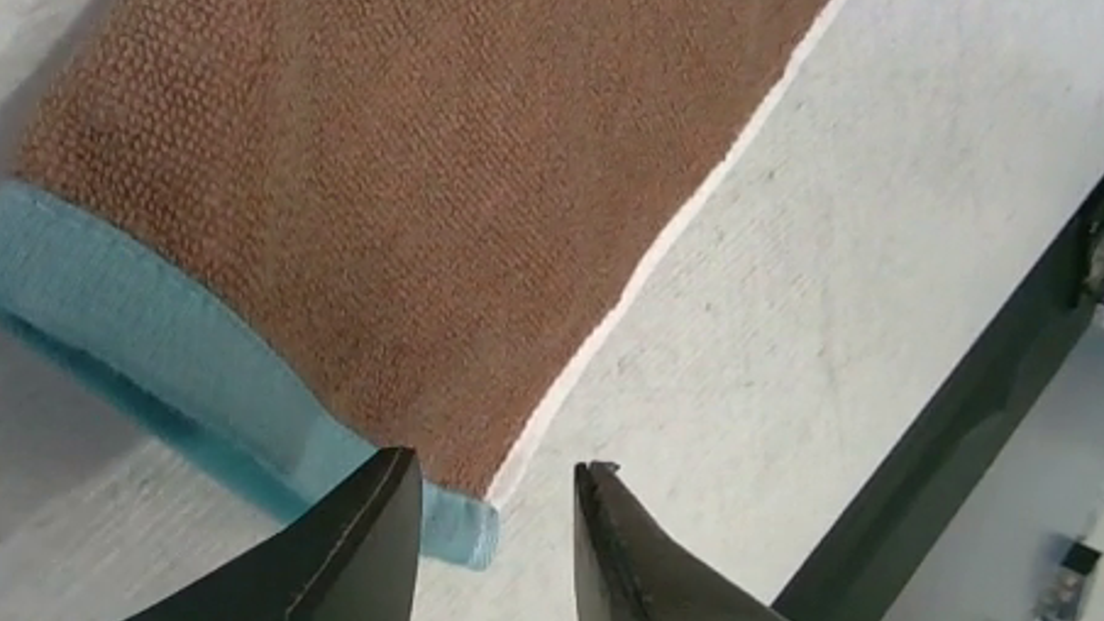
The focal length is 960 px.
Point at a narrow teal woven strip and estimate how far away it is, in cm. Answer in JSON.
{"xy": [54, 272], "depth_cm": 12.1}
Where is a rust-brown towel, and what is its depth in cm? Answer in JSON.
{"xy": [445, 37], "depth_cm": 16.7}
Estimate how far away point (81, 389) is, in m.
0.146
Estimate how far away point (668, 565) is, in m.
0.098
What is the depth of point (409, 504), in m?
0.133
